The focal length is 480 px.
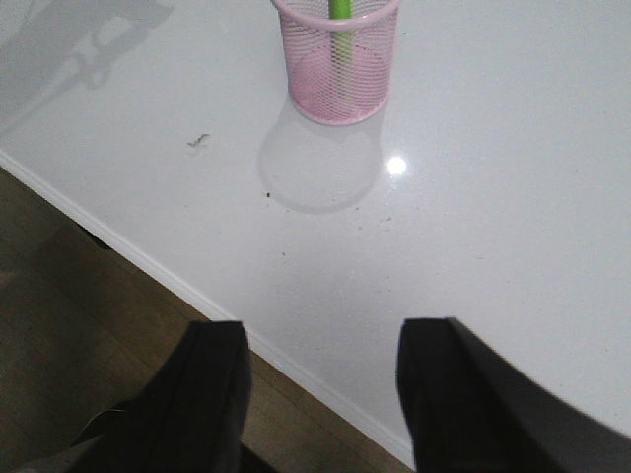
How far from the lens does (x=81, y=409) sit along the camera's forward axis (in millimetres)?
1046

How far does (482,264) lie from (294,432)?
0.740m

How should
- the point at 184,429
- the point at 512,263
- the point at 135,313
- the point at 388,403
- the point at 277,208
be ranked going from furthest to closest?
the point at 135,313 → the point at 277,208 → the point at 512,263 → the point at 388,403 → the point at 184,429

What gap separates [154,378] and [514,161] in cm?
32.2

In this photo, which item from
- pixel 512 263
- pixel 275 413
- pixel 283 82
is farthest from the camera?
pixel 275 413

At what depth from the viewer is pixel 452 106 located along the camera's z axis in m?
0.375

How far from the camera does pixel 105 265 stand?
119.3cm

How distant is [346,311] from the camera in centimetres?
30.9

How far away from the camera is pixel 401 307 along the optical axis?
1.010 ft

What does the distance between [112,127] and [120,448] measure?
357mm

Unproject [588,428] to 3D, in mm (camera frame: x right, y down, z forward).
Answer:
(41, 30, 72)

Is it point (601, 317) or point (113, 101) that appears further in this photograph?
point (113, 101)

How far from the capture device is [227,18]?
434 millimetres

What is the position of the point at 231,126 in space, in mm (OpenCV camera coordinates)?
(-64, -77, 381)

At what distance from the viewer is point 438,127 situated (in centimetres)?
36.8

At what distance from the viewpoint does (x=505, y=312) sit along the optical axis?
0.992 ft

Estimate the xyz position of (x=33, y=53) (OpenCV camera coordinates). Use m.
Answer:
(-0.245, -0.150, 0.429)

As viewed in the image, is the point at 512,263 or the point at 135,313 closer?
the point at 512,263

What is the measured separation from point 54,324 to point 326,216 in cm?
102.9

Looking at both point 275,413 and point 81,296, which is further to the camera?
point 81,296

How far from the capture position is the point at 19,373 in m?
1.089

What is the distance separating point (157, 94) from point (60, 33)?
12.4cm

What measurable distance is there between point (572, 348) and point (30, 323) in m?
1.186
